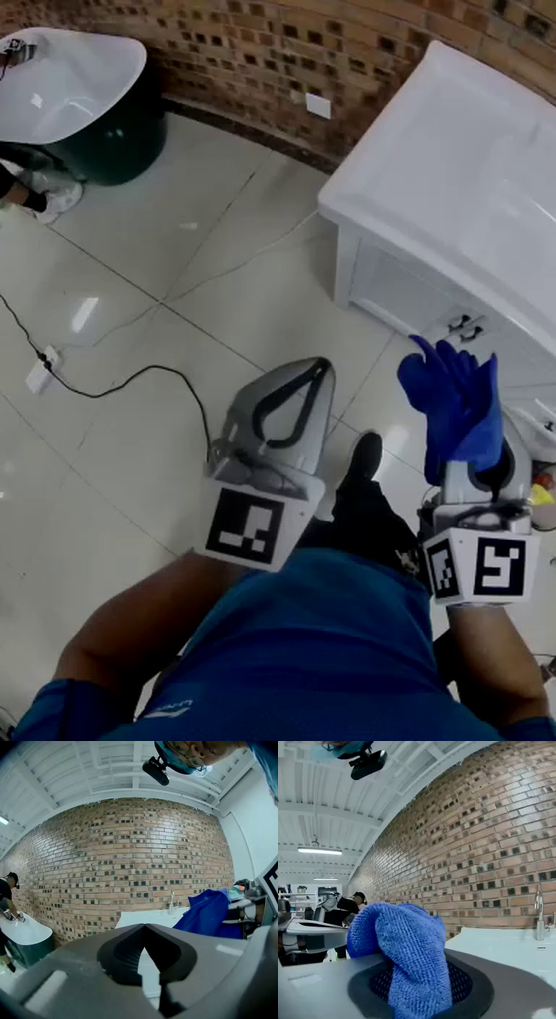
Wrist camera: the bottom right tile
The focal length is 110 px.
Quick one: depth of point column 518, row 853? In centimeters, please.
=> I'd say 49.0 centimeters.
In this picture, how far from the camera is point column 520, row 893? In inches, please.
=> It's roughly 18.4 inches from the lens.
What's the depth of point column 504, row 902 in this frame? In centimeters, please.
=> About 53.2 centimeters from the camera.
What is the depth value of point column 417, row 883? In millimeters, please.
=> Close to 1153 millimeters.
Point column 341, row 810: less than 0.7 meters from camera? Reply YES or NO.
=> NO
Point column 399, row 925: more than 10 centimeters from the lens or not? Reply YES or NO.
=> NO
